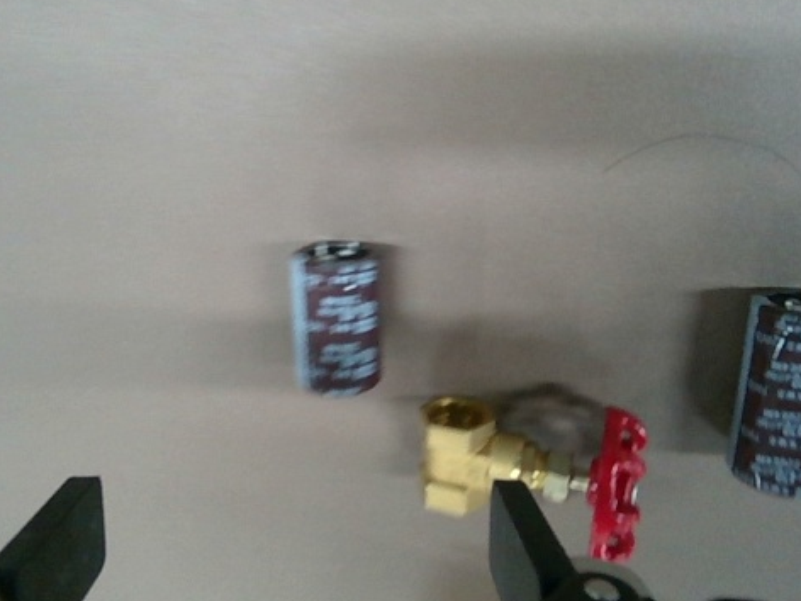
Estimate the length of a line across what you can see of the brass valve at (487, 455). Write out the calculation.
Physical span ≈ 4.7 cm
Opposite edges: (424, 457), (563, 453)
Span in pixels = √((563 − 424)² + (457 − 453)²) = 139 px
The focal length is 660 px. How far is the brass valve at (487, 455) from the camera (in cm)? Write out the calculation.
Depth = focal length × physical span ÷ span in pixels = 660 × 4.7 ÷ 139 = 22.3 cm
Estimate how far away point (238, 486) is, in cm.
26.8
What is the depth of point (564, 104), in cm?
20.7
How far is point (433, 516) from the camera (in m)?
0.258
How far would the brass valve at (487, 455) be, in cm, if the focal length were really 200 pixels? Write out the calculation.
Depth = focal length × physical span ÷ span in pixels = 200 × 4.7 ÷ 139 = 6.8 cm
